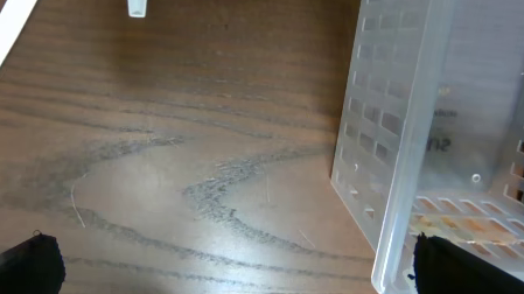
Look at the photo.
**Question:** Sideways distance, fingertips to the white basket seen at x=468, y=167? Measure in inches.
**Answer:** right: 5.5

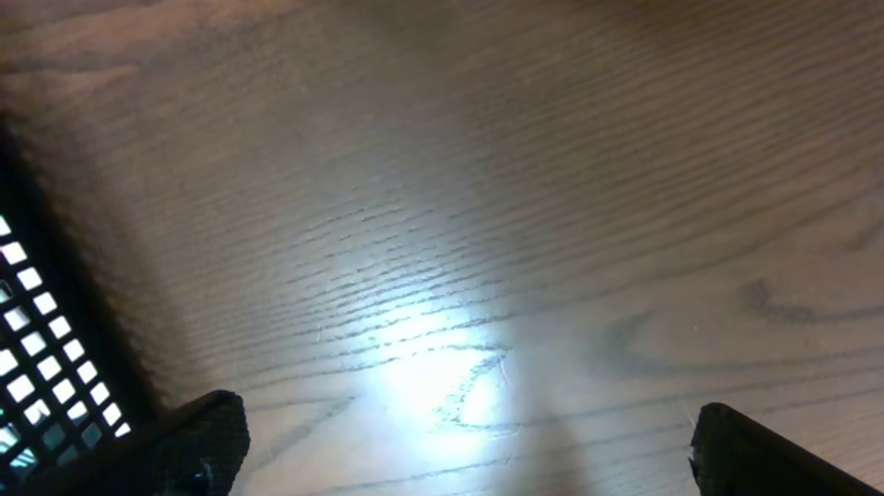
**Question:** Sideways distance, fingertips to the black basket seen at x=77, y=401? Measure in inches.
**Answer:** left: 6.9

